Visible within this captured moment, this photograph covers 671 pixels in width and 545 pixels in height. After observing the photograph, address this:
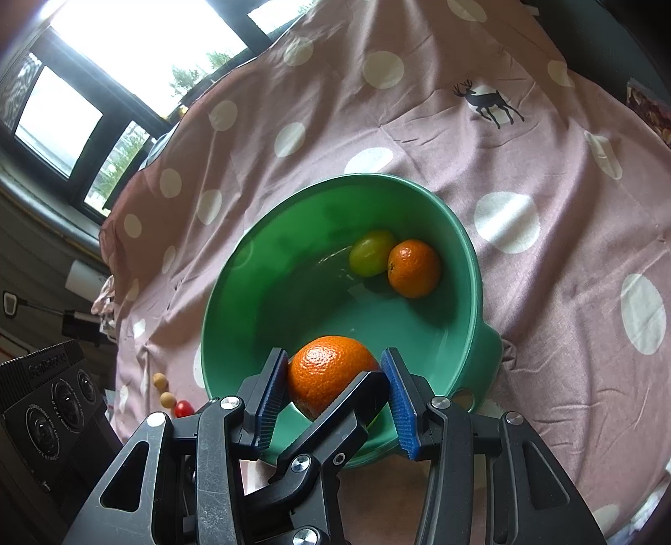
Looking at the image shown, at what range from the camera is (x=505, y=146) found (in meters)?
0.211

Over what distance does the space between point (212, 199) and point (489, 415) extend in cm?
51.4

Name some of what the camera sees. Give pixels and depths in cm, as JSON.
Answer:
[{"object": "green bowl", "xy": [470, 268], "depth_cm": 11.0}, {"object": "large orange", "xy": [327, 369], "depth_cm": 10.2}]

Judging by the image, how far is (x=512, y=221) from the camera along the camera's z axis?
17.8 cm

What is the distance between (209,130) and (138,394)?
0.549 meters

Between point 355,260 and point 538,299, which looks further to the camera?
point 355,260

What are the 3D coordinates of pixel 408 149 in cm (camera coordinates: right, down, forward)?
(8.8, -16.7, 27.0)

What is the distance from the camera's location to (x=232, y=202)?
400mm

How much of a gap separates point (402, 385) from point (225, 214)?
1.329 ft

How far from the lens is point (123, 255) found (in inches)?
21.82

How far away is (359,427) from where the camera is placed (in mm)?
77

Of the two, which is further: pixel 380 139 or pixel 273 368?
pixel 380 139

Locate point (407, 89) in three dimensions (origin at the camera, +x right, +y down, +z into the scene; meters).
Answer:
(0.106, -0.287, 0.281)

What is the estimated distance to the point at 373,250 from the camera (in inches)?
7.94

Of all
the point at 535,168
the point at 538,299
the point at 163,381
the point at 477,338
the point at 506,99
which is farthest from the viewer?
the point at 163,381

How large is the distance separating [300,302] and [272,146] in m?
0.304

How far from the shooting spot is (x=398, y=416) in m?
0.084

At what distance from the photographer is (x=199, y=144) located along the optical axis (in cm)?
42.2
